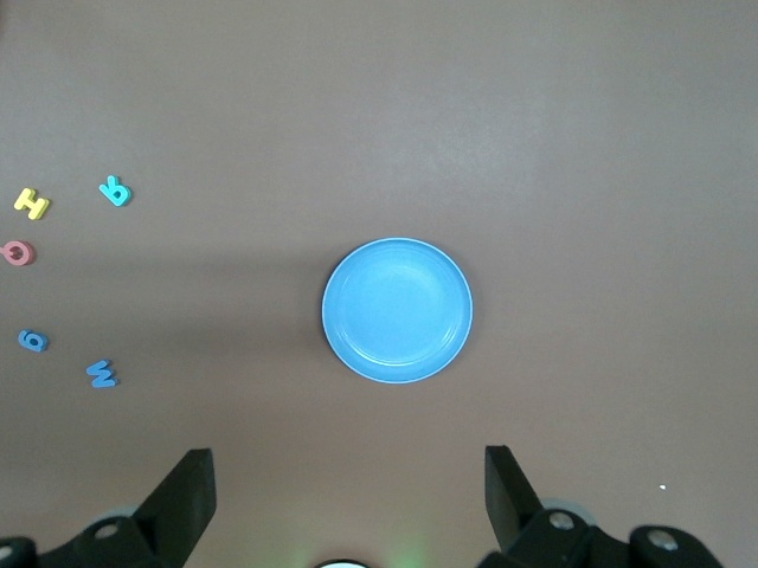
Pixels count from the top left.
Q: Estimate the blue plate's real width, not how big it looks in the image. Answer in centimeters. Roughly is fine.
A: approx. 20 cm
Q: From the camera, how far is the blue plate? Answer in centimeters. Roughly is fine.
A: approx. 62 cm
